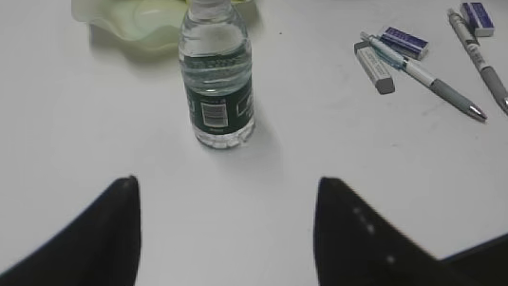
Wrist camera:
The lateral move that lines the hand up with the eraser @ <366, 54> is 14.9 centimeters right.
By my estimate, the eraser @ <366, 54> is 48.2 centimeters from the camera.
Distance from the claw tips to the bottle @ <214, 41> is estimated at 22.3 centimeters.
